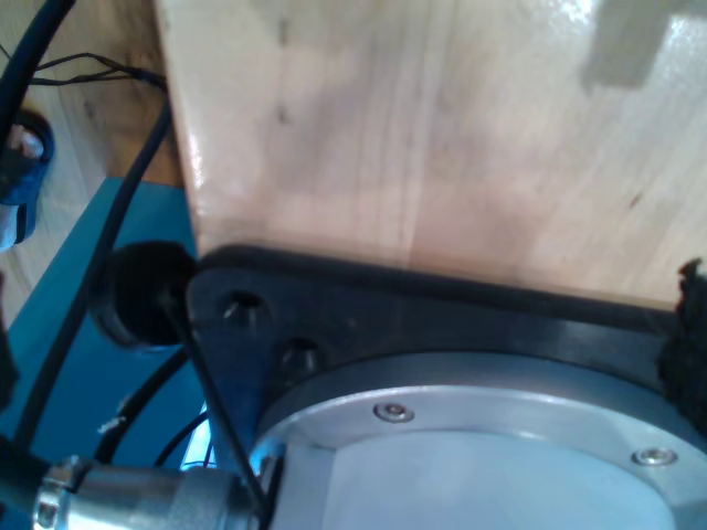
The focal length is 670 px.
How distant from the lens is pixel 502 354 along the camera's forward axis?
0.130 meters

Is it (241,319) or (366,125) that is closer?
(366,125)

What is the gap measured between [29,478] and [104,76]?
1.048 meters

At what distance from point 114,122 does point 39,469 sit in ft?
3.580

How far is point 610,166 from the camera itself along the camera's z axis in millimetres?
109

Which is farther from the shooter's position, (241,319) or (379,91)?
(241,319)

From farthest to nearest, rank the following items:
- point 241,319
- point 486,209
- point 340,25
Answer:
point 241,319 > point 486,209 > point 340,25

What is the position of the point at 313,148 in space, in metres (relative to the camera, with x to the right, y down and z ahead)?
(-0.006, -0.021, 0.116)

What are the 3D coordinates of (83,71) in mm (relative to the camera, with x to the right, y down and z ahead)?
(-432, -320, 1096)

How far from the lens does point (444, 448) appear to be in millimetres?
135

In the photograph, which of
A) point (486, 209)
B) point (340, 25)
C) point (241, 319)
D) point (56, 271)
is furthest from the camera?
point (56, 271)

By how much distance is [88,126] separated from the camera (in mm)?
1177

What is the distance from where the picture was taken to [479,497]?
0.417 feet

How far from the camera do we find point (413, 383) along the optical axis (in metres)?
0.132

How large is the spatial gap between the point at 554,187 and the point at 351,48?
0.041 meters

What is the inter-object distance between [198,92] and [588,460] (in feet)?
0.337

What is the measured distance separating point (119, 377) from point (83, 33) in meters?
0.532

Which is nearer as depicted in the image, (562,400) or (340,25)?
(340,25)

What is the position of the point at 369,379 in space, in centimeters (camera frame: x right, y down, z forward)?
(0.4, 2.2, 13.6)

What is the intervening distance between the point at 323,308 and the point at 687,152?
0.072 meters

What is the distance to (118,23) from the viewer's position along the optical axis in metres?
1.017

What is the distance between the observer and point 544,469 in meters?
0.132

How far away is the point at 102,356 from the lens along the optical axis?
93.4cm
